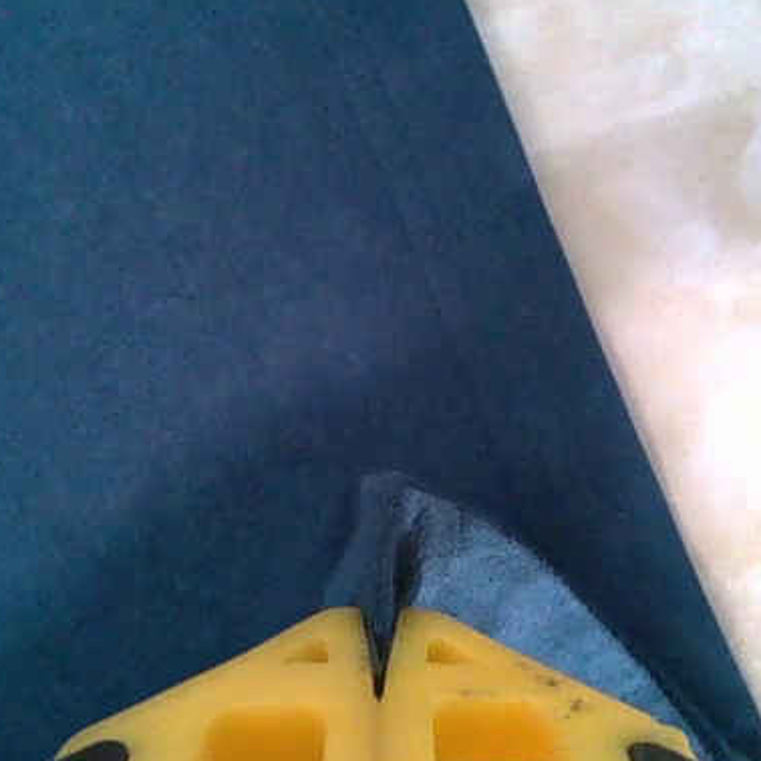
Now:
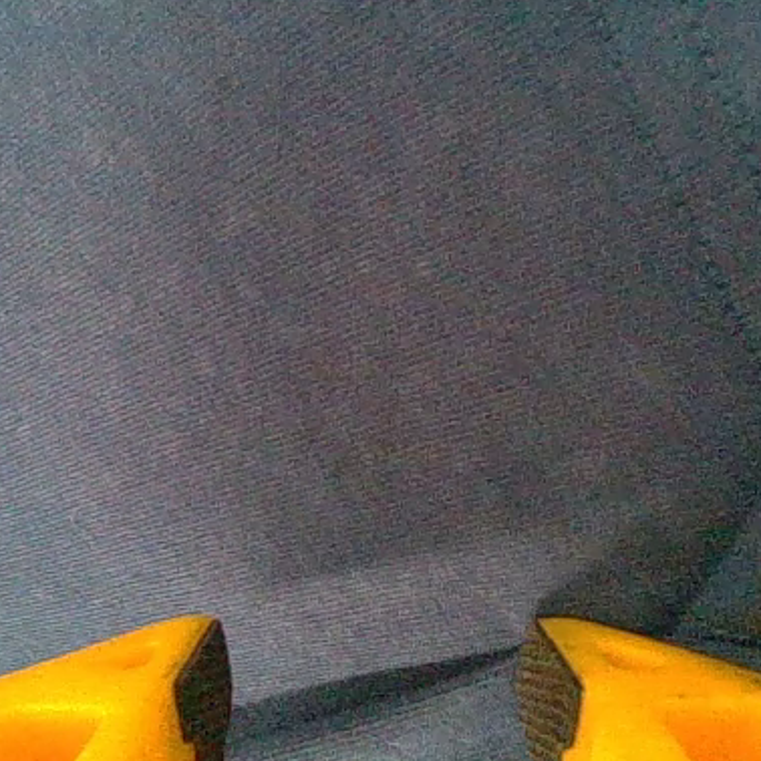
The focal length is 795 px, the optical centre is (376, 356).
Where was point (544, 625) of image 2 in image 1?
on the gripper
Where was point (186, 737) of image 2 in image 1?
on the gripper
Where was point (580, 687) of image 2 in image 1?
on the gripper
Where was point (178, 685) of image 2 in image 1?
on the gripper
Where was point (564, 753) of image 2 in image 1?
on the gripper
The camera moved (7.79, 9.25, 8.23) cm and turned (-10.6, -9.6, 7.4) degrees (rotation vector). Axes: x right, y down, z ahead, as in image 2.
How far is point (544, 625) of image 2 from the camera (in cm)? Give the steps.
In image 1: it moves with the camera, so can't triangulate
Estimated depth ~ 8.7 cm
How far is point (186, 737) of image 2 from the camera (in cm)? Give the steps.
In image 1: it moves with the camera, so can't triangulate
Estimated depth ~ 7.9 cm
